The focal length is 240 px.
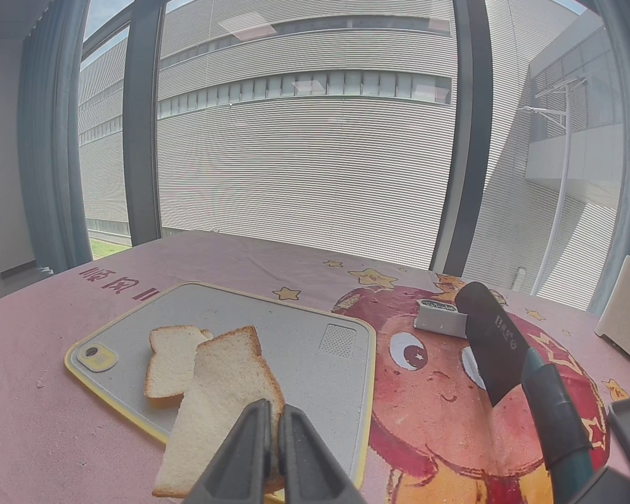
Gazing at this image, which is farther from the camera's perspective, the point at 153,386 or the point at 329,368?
the point at 329,368

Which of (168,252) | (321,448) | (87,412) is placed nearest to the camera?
(321,448)

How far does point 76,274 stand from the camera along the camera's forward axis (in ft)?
0.940

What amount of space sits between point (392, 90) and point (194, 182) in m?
0.902

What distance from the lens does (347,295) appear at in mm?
336

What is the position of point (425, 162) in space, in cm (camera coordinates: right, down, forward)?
(38.3, -30.9, 79.5)

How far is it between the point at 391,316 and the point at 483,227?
671mm

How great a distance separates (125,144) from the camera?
946mm

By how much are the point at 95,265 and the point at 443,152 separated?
3.298 ft

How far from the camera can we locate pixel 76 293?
23.5 centimetres

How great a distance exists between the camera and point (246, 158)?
37.02 inches

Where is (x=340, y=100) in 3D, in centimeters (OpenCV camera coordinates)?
(10.1, -53.0, 78.9)

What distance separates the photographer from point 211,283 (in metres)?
0.321

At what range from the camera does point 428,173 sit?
31.43 inches

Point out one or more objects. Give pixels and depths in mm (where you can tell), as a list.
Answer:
- small white block (441, 318): 264 mm
- black-bladed knife (509, 345)
- bread slice (217, 404): 81 mm

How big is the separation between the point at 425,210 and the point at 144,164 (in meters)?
1.337

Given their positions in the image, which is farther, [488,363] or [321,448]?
[488,363]

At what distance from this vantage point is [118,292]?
0.838 feet
